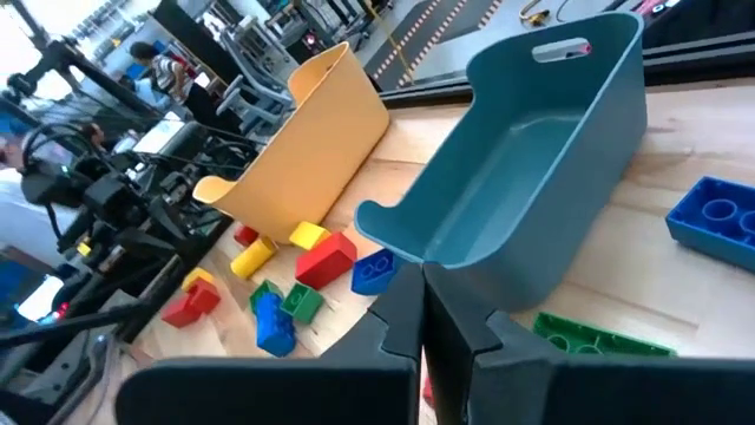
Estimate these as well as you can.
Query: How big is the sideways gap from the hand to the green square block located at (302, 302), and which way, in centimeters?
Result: It comes to 8.9 centimeters to the left.
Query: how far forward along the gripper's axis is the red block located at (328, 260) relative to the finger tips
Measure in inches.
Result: Roughly 9.7 inches ahead of the tips.
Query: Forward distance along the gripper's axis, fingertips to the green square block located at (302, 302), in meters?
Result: Around 0.220 meters forward.
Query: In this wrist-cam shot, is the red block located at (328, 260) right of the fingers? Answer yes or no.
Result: no
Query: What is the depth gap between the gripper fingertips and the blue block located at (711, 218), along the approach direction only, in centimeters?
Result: That'd be 7.9 centimeters.
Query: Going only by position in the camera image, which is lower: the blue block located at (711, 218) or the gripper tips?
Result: The gripper tips are lower in the camera image.
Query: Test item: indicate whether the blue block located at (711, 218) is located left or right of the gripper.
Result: right
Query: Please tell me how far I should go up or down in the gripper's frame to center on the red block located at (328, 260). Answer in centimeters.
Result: You'd move 12.2 centimeters down.
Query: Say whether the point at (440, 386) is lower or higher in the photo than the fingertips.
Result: In the photo, the point at (440, 386) appears lower than the fingertips.
